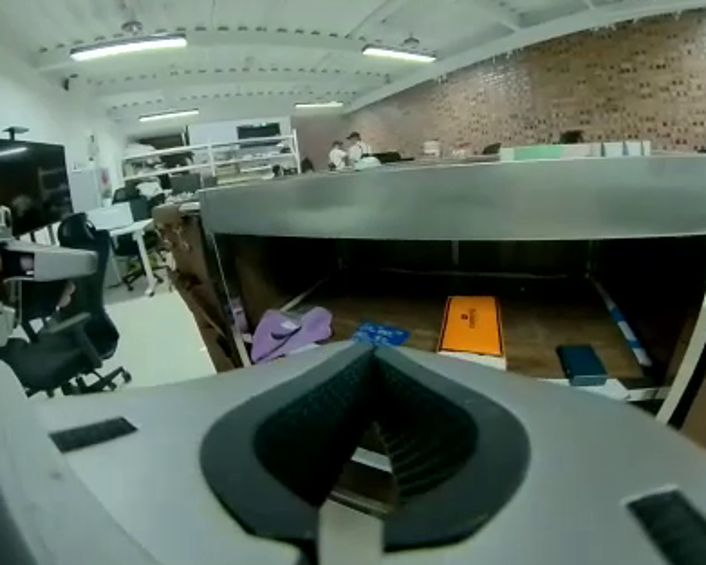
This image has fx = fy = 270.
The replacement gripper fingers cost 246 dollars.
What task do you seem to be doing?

You seem to be reaching toward items in the open compartment under the counter, perhaps to pick one up.

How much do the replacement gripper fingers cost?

246 dollars

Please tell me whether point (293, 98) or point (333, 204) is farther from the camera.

point (293, 98)

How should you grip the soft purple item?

Pinch a fold and lift gently

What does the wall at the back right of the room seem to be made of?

Brick

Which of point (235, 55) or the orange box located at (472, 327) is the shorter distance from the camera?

orange box located at (472, 327)

